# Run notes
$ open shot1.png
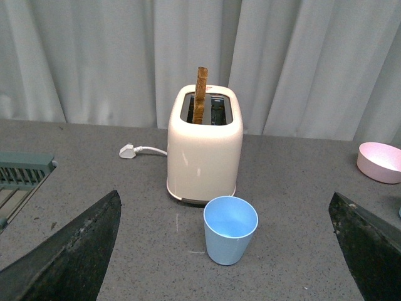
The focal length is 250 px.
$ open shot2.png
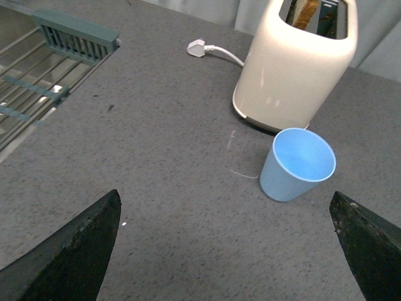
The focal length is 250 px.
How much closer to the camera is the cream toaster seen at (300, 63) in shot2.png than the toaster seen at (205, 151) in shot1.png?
97 mm
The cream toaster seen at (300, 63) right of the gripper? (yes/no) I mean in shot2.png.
Yes
